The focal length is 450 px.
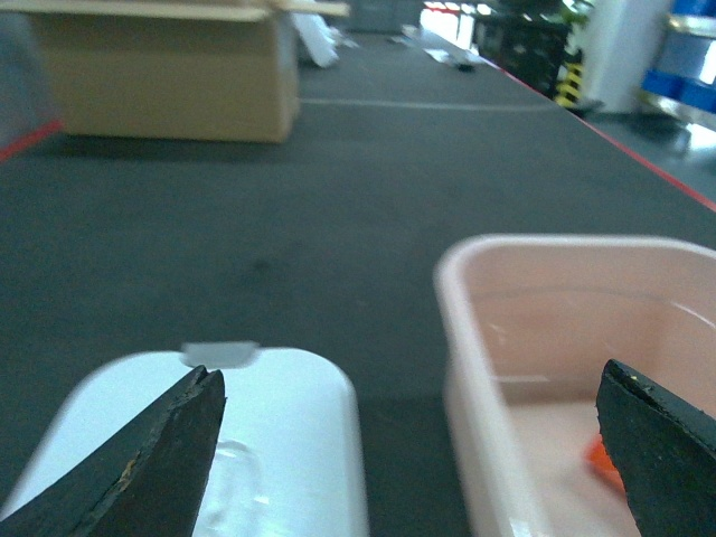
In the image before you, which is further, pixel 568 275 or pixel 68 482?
pixel 568 275

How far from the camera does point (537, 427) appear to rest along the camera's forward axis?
0.379m

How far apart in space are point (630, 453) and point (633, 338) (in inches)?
13.63

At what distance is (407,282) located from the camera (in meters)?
0.561

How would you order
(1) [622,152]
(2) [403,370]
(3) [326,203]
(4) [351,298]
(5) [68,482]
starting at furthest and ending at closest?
(1) [622,152] → (3) [326,203] → (4) [351,298] → (2) [403,370] → (5) [68,482]

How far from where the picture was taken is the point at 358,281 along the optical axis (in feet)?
1.837

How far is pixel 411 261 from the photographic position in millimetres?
603

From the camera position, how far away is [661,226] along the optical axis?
0.723 meters

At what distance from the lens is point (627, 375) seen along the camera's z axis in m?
0.090

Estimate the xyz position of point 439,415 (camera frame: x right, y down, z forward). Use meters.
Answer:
(0.062, 0.119, 0.395)

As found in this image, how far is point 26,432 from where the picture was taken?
0.369m

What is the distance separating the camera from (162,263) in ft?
1.887

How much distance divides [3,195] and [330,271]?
569 mm

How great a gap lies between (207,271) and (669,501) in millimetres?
551

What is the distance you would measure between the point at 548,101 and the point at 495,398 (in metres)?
1.427

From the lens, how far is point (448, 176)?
86.2 cm

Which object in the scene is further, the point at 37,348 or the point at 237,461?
the point at 37,348

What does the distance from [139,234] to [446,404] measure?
0.489 metres

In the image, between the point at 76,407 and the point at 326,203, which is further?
the point at 326,203

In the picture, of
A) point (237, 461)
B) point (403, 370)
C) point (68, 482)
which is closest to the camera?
point (68, 482)

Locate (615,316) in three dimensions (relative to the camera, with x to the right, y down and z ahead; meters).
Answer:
(0.206, 0.030, 0.375)

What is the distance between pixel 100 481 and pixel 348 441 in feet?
1.017

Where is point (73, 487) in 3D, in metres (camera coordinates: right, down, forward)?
(-0.043, 0.030, 0.065)
